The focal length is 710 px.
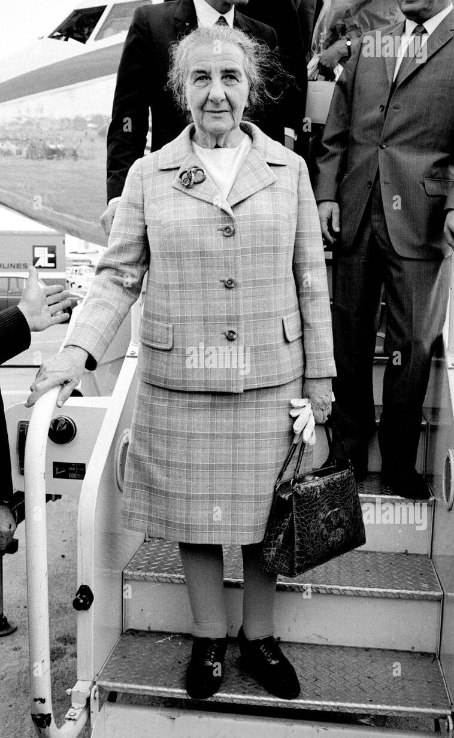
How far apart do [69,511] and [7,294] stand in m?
12.5

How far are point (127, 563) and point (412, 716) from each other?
3.27 ft

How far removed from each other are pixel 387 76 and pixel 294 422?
143cm

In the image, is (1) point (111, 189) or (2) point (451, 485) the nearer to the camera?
(2) point (451, 485)

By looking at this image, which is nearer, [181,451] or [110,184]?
[181,451]

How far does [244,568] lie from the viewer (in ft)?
6.65

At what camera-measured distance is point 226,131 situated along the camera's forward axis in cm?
188

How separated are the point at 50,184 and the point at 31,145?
34cm

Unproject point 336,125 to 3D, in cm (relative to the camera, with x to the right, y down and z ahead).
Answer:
(42, -92, 273)

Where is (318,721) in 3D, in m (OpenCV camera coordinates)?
(0.26, 1.00, 1.99)

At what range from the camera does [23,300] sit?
1775 mm

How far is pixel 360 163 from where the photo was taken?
2650mm

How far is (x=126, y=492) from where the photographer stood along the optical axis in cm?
200

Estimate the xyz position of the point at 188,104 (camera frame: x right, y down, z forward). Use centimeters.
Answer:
(-10, -70, 189)

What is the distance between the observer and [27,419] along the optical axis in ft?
8.10

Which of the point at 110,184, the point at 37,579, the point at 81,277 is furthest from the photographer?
the point at 81,277

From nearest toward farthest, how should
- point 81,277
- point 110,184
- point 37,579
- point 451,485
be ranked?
1. point 37,579
2. point 451,485
3. point 110,184
4. point 81,277

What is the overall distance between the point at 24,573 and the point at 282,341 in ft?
9.47

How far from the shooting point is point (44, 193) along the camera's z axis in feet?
19.2

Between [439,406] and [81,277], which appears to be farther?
[81,277]

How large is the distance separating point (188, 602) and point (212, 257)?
1.13 meters

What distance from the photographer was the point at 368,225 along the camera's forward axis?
103 inches

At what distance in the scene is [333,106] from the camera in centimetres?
273
